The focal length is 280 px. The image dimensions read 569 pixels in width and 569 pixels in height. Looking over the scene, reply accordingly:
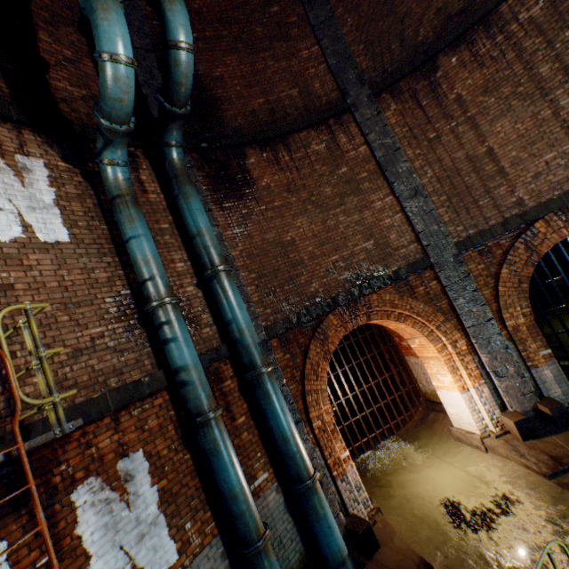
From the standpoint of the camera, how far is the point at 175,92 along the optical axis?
512 cm

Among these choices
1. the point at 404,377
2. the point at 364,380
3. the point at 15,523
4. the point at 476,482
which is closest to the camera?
the point at 15,523

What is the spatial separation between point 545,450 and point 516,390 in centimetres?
126

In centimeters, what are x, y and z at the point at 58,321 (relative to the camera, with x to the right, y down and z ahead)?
(-322, 53, 405)

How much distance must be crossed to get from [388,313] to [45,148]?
314 inches

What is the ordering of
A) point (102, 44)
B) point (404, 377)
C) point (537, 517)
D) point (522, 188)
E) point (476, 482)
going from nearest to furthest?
1. point (102, 44)
2. point (537, 517)
3. point (476, 482)
4. point (522, 188)
5. point (404, 377)

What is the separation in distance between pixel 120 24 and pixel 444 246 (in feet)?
25.3

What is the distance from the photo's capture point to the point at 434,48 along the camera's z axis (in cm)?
750

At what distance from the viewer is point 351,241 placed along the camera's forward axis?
25.3 feet

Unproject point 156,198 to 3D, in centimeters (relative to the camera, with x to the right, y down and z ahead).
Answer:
(-277, -185, 614)

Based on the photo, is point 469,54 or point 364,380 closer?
point 469,54

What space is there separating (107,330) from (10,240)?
5.84 feet

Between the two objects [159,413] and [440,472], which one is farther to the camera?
[440,472]

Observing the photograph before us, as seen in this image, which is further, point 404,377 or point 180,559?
point 404,377

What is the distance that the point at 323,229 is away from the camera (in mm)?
7684

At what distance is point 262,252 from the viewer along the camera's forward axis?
277 inches

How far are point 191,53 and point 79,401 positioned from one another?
5.75 m

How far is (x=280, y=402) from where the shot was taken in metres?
5.39

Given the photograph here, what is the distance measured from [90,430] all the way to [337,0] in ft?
37.8

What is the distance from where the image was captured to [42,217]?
14.7 ft

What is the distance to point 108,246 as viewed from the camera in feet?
16.7

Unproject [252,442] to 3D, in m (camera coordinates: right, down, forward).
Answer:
(-0.62, 3.01, 5.43)

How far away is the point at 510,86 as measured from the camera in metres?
6.90
